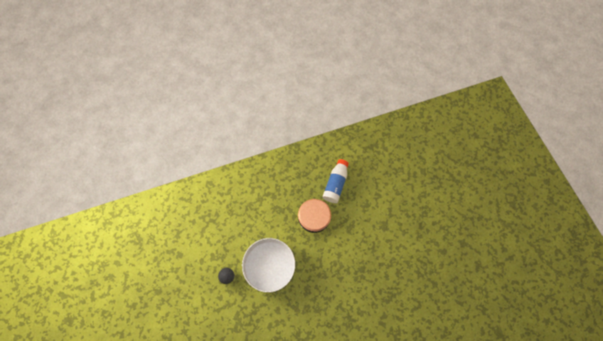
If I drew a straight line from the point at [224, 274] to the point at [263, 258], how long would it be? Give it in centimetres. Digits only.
10.5

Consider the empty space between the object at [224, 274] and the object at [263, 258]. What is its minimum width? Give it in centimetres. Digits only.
2.5

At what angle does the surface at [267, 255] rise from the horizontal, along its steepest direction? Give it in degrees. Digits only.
0

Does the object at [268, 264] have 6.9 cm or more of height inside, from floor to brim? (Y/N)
N

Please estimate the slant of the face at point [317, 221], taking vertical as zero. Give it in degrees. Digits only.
90

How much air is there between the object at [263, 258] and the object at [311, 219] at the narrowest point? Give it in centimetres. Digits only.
6.6

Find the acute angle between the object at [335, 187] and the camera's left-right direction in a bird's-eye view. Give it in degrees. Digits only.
70

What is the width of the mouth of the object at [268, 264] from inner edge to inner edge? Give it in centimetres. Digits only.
12.4

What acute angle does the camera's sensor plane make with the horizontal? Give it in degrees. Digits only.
20

